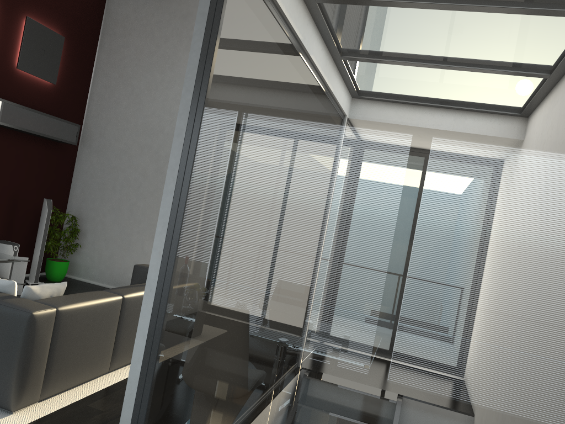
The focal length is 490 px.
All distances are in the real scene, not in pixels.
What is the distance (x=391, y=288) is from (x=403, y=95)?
70 cm

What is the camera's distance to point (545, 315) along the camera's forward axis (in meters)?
1.60

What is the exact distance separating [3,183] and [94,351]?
3.74 metres

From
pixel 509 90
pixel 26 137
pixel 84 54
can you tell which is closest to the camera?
pixel 509 90

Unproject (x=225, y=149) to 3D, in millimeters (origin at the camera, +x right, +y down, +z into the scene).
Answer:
(-226, -250, 1951)

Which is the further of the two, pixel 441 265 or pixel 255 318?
pixel 255 318

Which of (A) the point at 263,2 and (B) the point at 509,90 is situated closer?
(B) the point at 509,90

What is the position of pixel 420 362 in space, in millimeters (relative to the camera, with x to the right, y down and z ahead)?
(481, 525, 1703)

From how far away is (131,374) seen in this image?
2.01 m

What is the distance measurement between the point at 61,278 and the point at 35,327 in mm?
4279

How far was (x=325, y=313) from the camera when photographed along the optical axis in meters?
1.80

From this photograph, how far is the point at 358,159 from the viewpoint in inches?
71.0

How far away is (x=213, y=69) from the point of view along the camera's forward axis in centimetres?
199

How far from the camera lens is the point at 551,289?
160cm

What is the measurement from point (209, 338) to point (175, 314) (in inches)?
6.8

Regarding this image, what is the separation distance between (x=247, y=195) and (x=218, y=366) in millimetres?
678

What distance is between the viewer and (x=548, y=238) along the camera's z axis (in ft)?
5.30

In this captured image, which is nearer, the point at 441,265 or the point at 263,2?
the point at 441,265

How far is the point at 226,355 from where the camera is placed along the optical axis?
190 centimetres

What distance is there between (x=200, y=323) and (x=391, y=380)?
76cm

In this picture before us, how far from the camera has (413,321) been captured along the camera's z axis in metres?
1.72

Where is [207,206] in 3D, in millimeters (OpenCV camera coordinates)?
(-302, -21, 1960)

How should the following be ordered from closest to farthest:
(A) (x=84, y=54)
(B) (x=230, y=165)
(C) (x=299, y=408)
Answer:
(C) (x=299, y=408) < (B) (x=230, y=165) < (A) (x=84, y=54)
